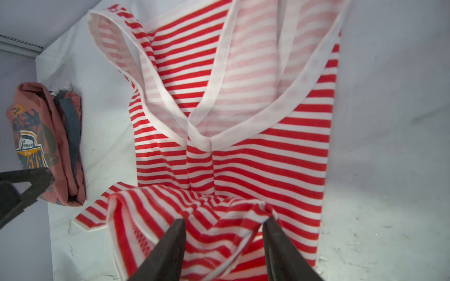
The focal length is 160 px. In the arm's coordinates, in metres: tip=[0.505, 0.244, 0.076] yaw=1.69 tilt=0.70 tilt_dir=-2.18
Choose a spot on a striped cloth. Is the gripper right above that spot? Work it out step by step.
Striped cloth: pixel (233, 79)
Where the gripper would land: (249, 198)
Error right in the image ≈ -0.017 m
Error up in the image ≈ 0.097 m
Image right, in the arm's axes = (cos(yaw), sin(yaw)) = (cos(1.69), sin(1.69)) = (-0.119, 0.993)
Image up, in the arm's axes = (-sin(yaw), cos(yaw)) = (-0.993, -0.119)
Move = error right × image right + error up × image up = -0.017 × (-0.119, 0.993) + 0.097 × (-0.993, -0.119) = (-0.094, -0.028) m
New position = tip + move = (0.505, 0.244) + (-0.094, -0.028) = (0.411, 0.216) m
Length of the move = √((-0.094)² + (-0.028)²) = 0.098 m
Lined up (within 0.02 m)? 0.098 ≥ 0.02, so no
